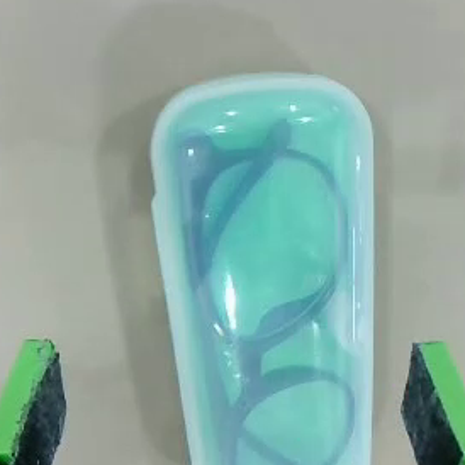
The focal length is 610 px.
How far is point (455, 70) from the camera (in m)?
0.187
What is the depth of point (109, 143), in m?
0.182
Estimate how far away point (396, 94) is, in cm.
18.7
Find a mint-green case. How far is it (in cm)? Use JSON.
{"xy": [263, 158], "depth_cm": 16.9}
